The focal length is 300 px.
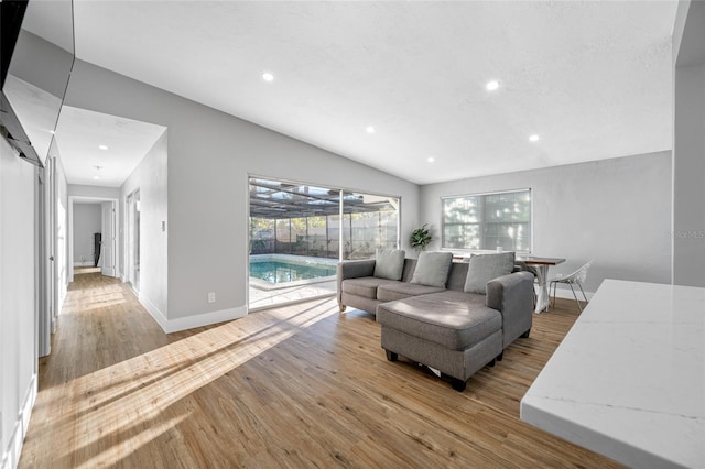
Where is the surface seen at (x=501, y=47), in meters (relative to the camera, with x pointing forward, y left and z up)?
(2.39, -1.19, 1.49)

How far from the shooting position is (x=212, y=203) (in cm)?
371

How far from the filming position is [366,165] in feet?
18.9

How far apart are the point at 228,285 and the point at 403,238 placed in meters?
3.96

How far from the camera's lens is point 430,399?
2.06 m

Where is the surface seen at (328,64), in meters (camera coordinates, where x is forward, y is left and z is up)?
(2.72, 0.21, 1.54)

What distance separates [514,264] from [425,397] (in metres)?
2.02

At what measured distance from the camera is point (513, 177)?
5.55 metres

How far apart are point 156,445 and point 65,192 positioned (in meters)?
6.63

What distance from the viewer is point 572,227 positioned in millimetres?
4922

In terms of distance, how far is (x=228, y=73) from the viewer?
2.96m

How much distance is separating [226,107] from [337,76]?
1.59 m

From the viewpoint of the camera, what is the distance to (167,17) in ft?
7.47

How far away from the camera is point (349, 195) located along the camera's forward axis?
558 cm

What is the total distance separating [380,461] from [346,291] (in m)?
2.70

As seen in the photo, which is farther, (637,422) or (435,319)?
(435,319)

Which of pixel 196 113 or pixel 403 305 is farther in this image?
pixel 196 113

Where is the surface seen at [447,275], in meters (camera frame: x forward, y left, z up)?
(3.67, -1.17, -0.51)

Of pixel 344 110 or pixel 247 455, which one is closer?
pixel 247 455

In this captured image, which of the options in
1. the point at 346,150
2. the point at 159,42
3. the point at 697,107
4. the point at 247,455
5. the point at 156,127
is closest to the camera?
the point at 247,455

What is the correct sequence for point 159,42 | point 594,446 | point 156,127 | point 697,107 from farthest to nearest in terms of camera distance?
point 156,127, point 159,42, point 697,107, point 594,446

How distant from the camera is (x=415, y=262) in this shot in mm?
4176

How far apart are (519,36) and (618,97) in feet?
5.07
